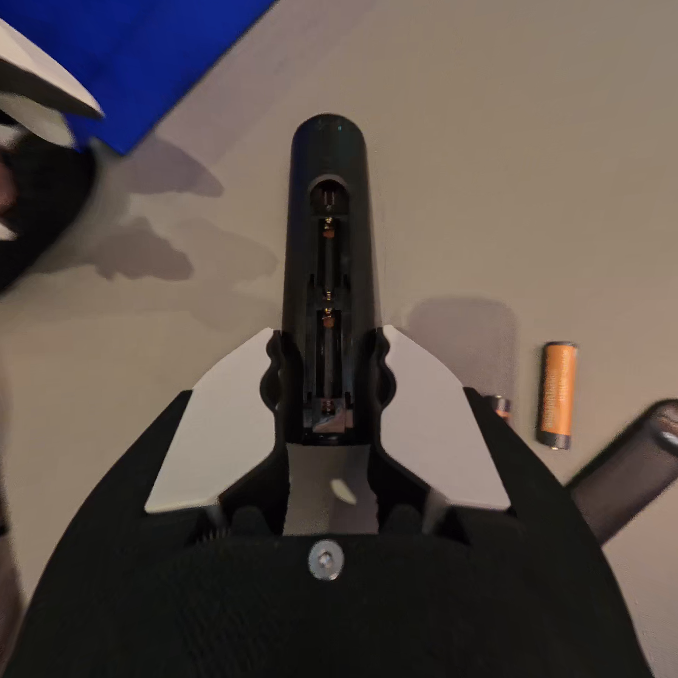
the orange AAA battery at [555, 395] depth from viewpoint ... 12.4 cm
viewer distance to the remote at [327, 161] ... 16.1 cm
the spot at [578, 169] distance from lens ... 15.1 cm
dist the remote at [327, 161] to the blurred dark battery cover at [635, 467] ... 18.8 cm
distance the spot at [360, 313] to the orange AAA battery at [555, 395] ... 8.5 cm
